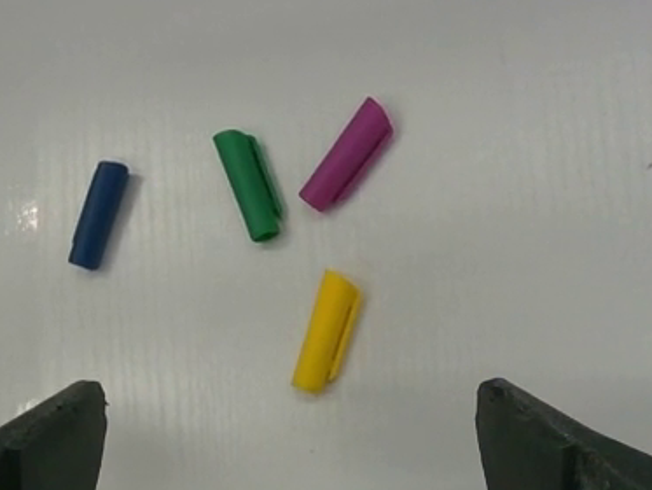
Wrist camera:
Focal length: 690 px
The green cap at (242, 156) lies to the gripper's left.
Weighing the blue cap at (110, 181) against the purple cap at (362, 139), the one closer to the hand is the purple cap.
With respect to the fingers, the yellow cap at (339, 300) is located on the right.
Projected onto the approach axis, the distance from the fingertips to the yellow cap at (339, 300) comes to 2.8 in.
